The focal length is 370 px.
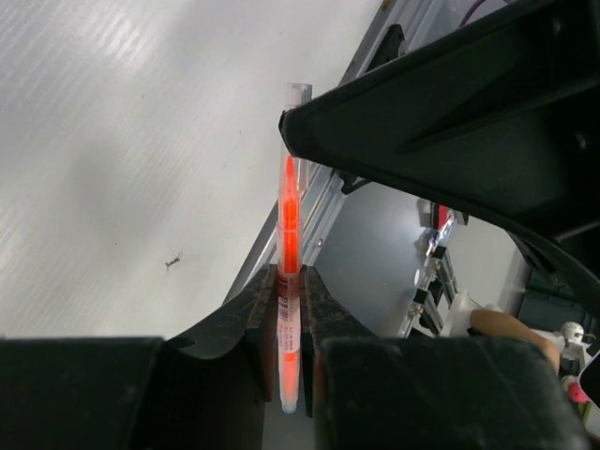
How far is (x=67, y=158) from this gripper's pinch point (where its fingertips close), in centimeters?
14.5

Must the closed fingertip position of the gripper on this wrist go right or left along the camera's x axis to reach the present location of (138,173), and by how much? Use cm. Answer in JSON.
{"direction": "left", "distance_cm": 10.0}

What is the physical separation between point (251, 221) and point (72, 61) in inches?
7.10

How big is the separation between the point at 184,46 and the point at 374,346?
0.258 meters

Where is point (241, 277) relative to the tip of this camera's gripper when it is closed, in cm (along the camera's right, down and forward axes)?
(-5.1, 2.8, 19.1)

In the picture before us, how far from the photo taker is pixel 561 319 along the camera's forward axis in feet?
6.753

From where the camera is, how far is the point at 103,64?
0.203 meters

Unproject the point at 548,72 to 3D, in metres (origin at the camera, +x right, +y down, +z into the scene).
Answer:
(0.064, -0.041, 0.094)

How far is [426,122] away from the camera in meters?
0.102

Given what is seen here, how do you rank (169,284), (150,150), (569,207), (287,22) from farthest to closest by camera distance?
1. (287,22)
2. (169,284)
3. (150,150)
4. (569,207)

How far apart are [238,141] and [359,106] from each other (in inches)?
8.27

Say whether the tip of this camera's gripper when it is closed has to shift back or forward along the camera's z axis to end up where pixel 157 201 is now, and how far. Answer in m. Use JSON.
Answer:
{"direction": "forward", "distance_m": 0.102}

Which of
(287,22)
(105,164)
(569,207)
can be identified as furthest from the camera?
(287,22)

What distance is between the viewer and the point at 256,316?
9.0 cm

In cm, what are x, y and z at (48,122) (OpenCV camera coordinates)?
(-13.3, -5.6, 18.9)

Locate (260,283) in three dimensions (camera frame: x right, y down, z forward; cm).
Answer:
(-1.3, 1.7, 11.6)

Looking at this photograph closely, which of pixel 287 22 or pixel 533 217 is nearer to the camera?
pixel 533 217

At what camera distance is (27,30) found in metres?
0.174

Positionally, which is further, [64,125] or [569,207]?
[64,125]

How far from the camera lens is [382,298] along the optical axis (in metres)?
0.653

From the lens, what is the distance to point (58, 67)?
18.7cm

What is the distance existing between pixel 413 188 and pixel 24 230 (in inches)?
7.82

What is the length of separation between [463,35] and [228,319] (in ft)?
0.297

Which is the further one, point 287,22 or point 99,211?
point 287,22

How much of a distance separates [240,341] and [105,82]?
0.198 m

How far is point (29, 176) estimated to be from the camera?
18.8 centimetres

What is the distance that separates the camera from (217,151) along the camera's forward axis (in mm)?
282
